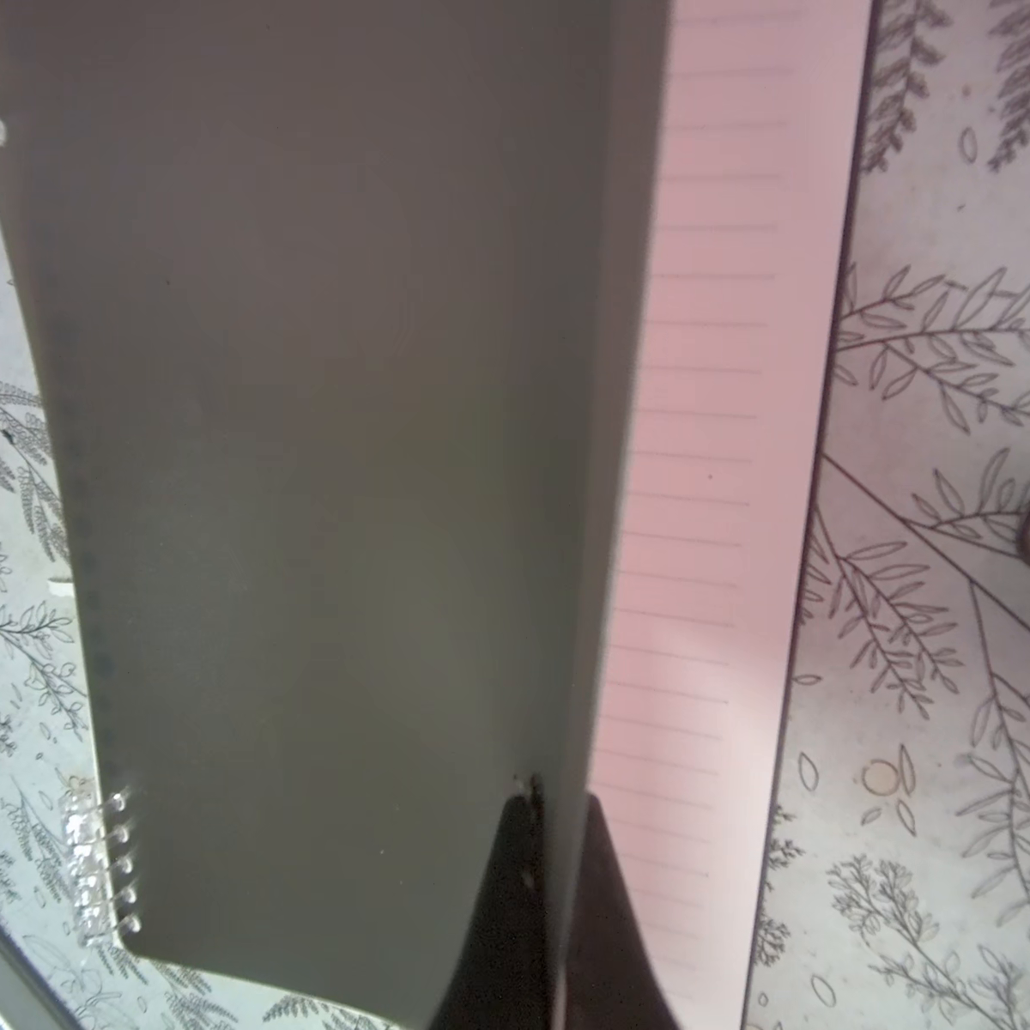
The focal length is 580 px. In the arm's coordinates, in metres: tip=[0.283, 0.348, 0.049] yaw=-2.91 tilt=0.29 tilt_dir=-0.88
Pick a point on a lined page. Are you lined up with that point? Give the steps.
Lined page: at (760, 101)
Where the gripper would land: (577, 715)
Error right in the image ~ 0.031 m
Error up in the image ~ 0.113 m
Image right, in the arm's axes = (cos(yaw), sin(yaw)) = (cos(-2.91), sin(-2.91)) = (-0.973, -0.230)
Image up, in the arm's axes = (-sin(yaw), cos(yaw)) = (0.230, -0.973)
Move = error right * image right + error up * image up = 0.031 * (-0.973, -0.230) + 0.113 * (0.230, -0.973) = (-0.004, -0.117) m
Target = tip + move = (0.283, 0.348) + (-0.004, -0.117) = (0.279, 0.231) m
Length of the move = sqrt((-0.004)**2 + (-0.117)**2) = 0.117 m
Lined up (within 0.02 m)? 0.117 >= 0.02, so no
